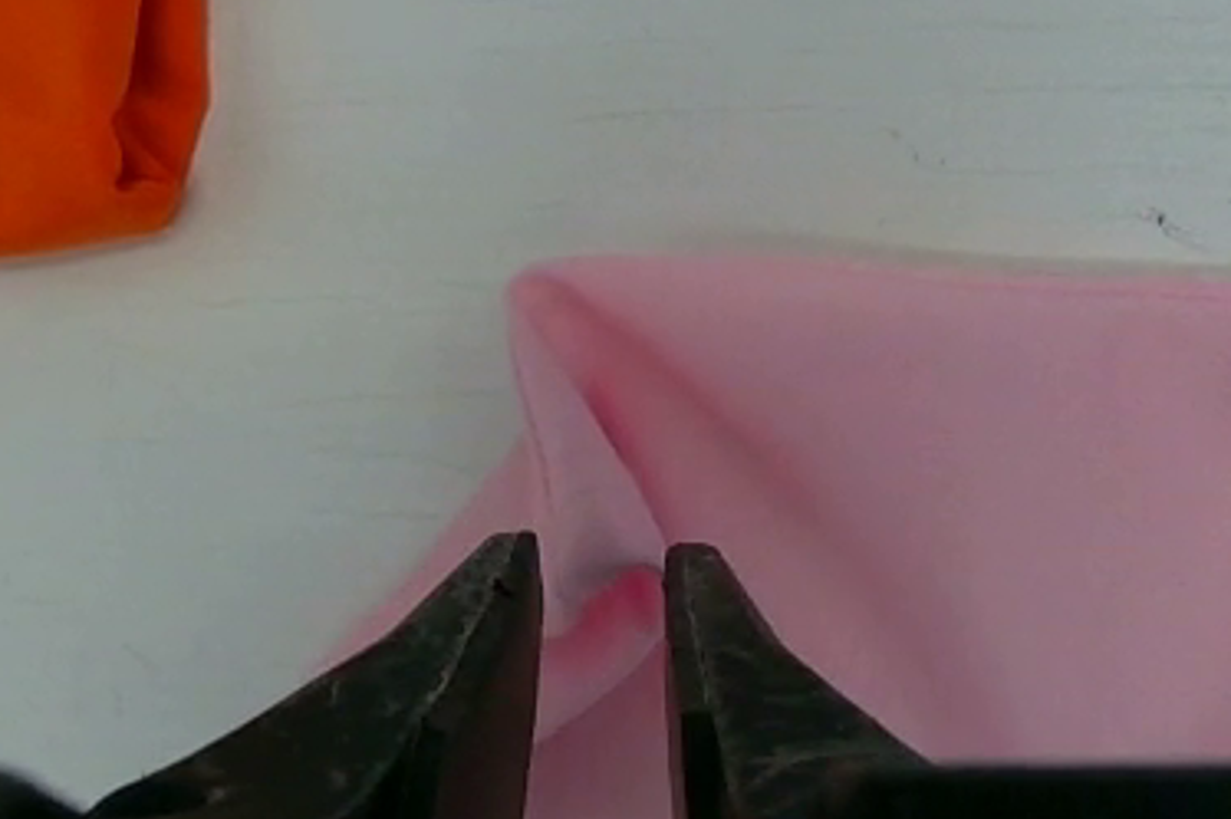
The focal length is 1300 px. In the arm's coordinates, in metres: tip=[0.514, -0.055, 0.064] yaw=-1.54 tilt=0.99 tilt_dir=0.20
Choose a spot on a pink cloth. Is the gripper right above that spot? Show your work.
Pink cloth: at (1068, 514)
Going straight down, the gripper lands at: (662, 566)
Error right in the picture ≈ 0.054 m
Error up in the picture ≈ 0.007 m
Picture right, in the arm's axes = (cos(yaw), sin(yaw)) = (cos(-1.54), sin(-1.54)) = (0.031, -1.000)
Picture up, in the arm's axes = (-sin(yaw), cos(yaw)) = (1.000, 0.031)
Move = error right * picture right + error up * picture up = 0.054 * (0.031, -1.000) + 0.007 * (1.000, 0.031) = (0.009, -0.054) m
Target = tip + move = (0.514, -0.055) + (0.009, -0.054) = (0.523, -0.109) m
Length of the move = sqrt(0.009^2 + (-0.054)^2) = 0.055 m
Lined up (within 0.02 m)? 0.055 >= 0.02, so no
